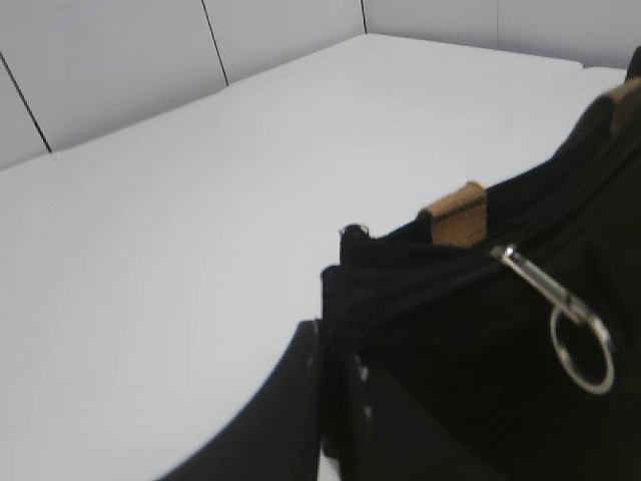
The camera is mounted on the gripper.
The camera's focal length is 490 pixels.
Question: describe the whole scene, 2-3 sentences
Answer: A black item that looks like a bag fills the lower right, with tan tabs along its upper edge and a metal ring pull on it. The rest is mostly a plain white or light grey surface, with paler panels and thin dark seams along the top. There's a soft dark shadow beside the black item, and no gripper fingers can be clearly made out.

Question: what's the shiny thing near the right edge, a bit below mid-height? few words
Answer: metal pull tab with a ring

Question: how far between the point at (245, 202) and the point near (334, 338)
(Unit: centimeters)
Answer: 45.8

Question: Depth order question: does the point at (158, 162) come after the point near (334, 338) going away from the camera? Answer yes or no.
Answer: yes

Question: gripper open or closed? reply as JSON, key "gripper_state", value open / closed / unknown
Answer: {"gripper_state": "unknown"}

